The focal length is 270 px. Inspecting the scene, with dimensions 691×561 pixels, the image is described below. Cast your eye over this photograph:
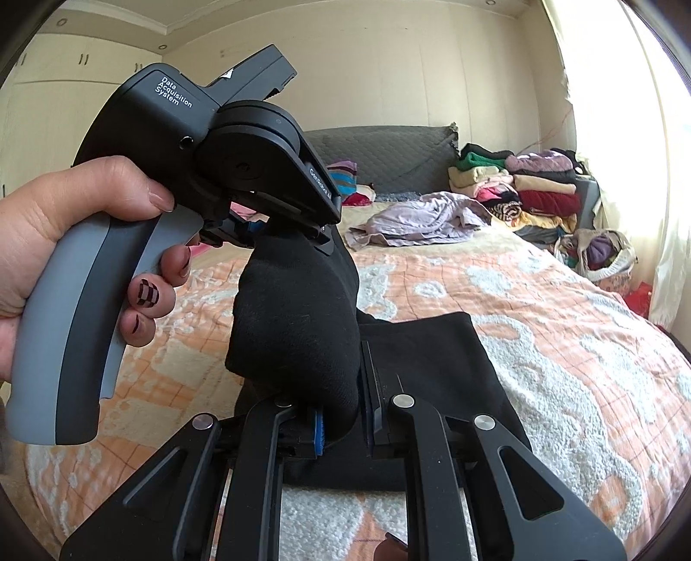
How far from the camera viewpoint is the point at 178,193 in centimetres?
8.6

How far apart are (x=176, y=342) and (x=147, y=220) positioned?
0.338 m

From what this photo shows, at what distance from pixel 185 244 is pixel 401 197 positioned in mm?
1865

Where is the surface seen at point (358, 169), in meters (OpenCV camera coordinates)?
(0.113, -0.875, 1.908)

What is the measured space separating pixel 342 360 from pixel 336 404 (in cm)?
1.5

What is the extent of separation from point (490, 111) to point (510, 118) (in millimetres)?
219

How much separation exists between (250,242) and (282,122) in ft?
0.385

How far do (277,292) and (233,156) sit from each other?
52mm

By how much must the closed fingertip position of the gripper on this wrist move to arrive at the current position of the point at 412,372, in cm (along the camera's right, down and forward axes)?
(6.9, 5.5, 12.5)

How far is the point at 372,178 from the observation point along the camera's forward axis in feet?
6.259

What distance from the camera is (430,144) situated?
1797 millimetres

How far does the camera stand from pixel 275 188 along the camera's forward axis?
0.349ft

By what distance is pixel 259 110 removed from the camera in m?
0.076

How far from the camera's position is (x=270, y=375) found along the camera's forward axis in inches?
3.06

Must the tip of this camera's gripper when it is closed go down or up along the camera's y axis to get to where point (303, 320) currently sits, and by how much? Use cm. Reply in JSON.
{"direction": "up", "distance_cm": 2.4}

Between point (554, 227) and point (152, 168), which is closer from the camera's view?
point (152, 168)

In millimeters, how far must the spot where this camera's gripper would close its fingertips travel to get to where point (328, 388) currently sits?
51

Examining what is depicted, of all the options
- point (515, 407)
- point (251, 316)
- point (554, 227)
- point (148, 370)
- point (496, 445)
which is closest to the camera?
point (496, 445)

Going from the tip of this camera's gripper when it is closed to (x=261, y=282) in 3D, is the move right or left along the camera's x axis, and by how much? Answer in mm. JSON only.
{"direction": "left", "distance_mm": 30}

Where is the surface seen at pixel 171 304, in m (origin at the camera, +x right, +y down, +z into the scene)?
(-0.070, 0.009, 0.091)

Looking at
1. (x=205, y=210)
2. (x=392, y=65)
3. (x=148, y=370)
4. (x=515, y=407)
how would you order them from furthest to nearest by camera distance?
(x=392, y=65), (x=148, y=370), (x=515, y=407), (x=205, y=210)

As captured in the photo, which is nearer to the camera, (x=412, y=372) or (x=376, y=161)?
(x=412, y=372)

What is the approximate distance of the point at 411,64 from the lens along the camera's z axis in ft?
5.565

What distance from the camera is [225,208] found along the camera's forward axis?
4.49 inches

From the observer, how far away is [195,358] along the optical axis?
0.309 m

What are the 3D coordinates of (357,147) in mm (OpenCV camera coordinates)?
(108, -1062, 1882)

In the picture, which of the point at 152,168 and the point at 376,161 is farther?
the point at 376,161
